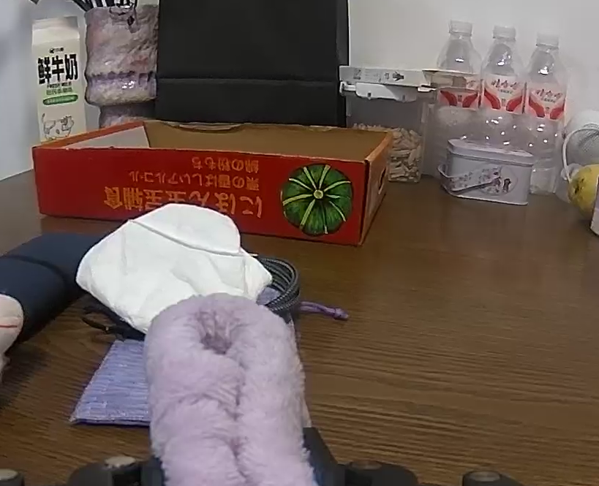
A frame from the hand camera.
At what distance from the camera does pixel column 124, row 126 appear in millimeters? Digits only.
648
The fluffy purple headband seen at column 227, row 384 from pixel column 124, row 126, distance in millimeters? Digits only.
595
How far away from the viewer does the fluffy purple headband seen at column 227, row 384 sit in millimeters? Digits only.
117
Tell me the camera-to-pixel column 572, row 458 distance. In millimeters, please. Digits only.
199
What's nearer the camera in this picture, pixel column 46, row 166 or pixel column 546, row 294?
pixel column 546, row 294
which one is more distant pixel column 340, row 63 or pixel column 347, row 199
pixel column 340, row 63
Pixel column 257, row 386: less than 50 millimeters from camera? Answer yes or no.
no
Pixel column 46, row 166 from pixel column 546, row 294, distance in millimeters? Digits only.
454
